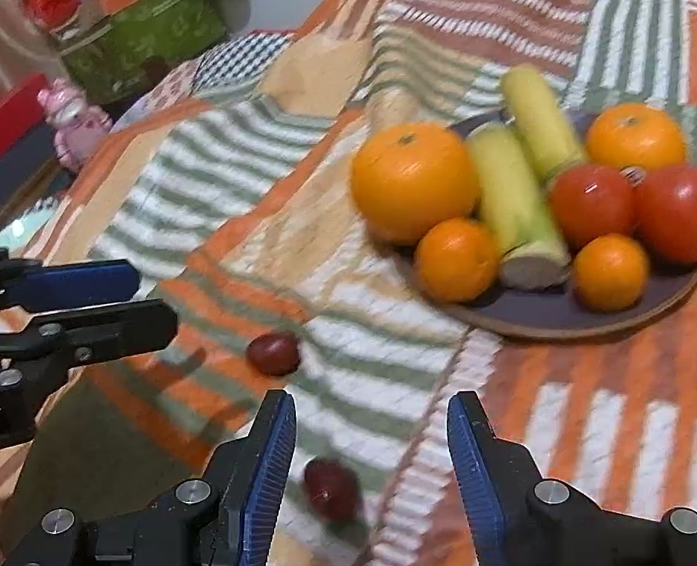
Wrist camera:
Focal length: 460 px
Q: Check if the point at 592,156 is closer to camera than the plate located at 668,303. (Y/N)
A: N
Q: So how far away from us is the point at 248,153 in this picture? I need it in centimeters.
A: Somewhere near 36.3 centimeters.
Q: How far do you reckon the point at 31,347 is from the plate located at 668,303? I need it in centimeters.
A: roughly 23.8 centimeters
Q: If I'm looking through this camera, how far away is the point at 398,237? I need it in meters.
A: Looks like 0.225 meters.
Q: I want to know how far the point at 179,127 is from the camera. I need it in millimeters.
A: Its depth is about 364 millimeters.
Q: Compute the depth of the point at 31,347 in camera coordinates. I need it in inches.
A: Looks like 4.2 inches.
